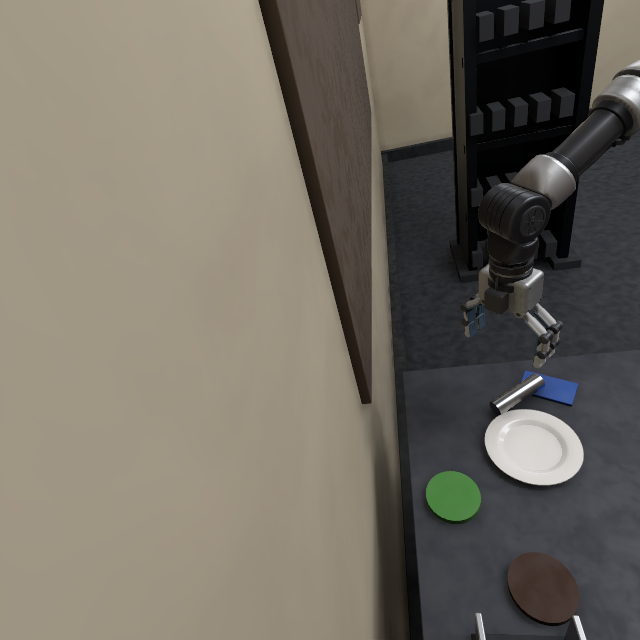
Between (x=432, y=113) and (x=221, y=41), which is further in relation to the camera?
(x=432, y=113)

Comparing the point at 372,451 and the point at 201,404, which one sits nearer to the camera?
the point at 201,404

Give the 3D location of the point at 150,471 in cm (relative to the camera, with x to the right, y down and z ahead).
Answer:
(-7.5, 6.7, 18.9)

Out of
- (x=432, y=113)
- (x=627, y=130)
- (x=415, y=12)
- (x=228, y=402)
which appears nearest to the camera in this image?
(x=228, y=402)

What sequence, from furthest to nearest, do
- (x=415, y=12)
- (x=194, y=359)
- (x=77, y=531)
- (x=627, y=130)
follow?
1. (x=415, y=12)
2. (x=627, y=130)
3. (x=194, y=359)
4. (x=77, y=531)

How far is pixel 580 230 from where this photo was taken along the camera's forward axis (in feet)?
8.649

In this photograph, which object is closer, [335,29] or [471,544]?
[471,544]

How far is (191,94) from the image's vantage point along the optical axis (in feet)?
0.899

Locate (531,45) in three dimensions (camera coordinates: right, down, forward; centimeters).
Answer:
(89.6, -116.4, 181.0)

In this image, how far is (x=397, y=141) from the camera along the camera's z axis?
425.0 centimetres

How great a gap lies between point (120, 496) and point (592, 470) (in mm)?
793

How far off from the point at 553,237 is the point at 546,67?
2.752 feet

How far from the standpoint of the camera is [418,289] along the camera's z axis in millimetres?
2544

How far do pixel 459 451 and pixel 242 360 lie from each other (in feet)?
2.075

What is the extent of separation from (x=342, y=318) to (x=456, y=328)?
1630mm

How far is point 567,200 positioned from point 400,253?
1034 mm

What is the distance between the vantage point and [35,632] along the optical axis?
12.8 centimetres

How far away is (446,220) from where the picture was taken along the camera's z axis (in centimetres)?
312.1

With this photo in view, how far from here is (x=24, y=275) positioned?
13.9 centimetres

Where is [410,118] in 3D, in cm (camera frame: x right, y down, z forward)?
(87.0, -193.8, 410.7)

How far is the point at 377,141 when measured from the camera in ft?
12.124

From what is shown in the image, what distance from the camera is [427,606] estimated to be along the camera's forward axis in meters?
0.623

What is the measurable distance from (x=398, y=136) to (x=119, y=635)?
4575 millimetres
